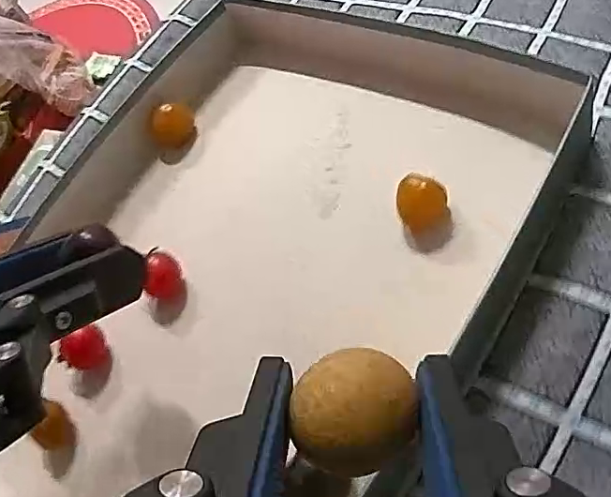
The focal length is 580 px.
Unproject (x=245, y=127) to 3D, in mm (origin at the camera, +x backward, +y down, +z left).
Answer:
(-288, -61, 31)

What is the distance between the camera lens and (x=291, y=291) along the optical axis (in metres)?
0.231

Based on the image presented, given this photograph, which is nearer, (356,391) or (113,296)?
(356,391)

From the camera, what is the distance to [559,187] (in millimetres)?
199

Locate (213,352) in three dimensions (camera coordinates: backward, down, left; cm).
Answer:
(-23.1, 4.2, 3.8)

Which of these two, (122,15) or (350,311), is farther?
(122,15)

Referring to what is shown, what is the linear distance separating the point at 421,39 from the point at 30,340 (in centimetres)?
19.9

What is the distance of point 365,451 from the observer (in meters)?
0.101

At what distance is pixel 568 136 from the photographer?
0.187m

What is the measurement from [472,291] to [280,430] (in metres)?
0.124

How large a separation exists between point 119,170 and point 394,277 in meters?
0.162

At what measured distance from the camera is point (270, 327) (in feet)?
0.745

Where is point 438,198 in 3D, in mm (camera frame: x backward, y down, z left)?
(-212, -19, -50)

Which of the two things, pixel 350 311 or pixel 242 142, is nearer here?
pixel 350 311

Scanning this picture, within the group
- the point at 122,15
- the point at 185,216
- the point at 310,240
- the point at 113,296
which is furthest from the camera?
the point at 122,15

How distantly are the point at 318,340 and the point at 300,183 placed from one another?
7.6cm

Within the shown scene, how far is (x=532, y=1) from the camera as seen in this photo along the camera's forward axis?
0.268 metres

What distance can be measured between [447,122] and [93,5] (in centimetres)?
84.1

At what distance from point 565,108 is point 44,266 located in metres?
0.204

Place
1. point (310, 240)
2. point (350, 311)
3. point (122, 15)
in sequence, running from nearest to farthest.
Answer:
point (350, 311) → point (310, 240) → point (122, 15)

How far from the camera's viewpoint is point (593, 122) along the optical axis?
220 mm

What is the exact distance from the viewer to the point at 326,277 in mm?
229

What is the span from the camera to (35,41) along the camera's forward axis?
663mm
